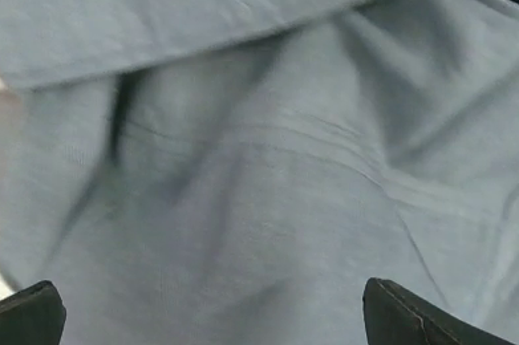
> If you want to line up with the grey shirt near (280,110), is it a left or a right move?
Right.
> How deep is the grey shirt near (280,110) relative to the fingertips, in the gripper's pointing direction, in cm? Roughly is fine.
6 centimetres.
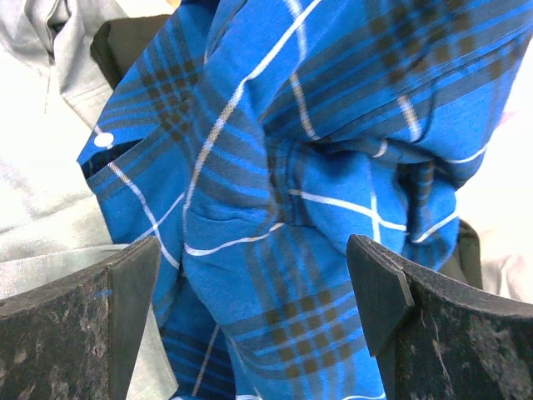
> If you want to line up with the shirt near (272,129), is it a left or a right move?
Right.
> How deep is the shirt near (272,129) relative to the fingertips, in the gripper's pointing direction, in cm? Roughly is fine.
7 centimetres.
